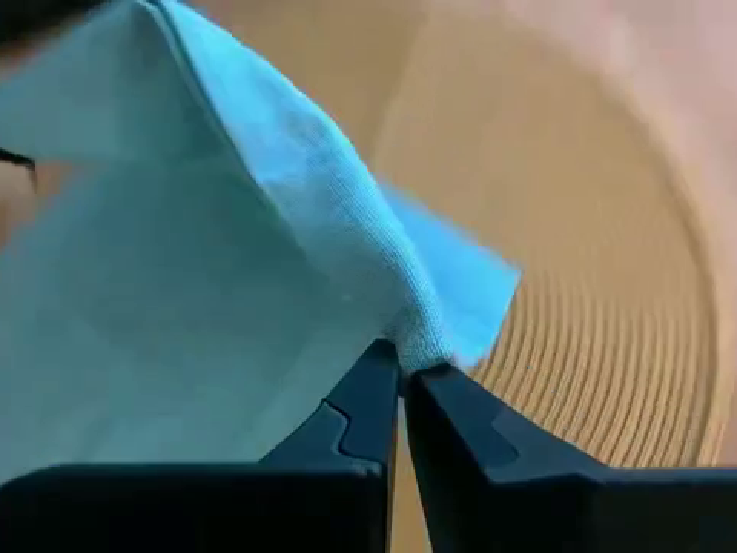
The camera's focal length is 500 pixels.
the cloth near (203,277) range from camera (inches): 10
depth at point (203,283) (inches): 10
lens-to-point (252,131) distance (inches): 5
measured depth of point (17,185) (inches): 11
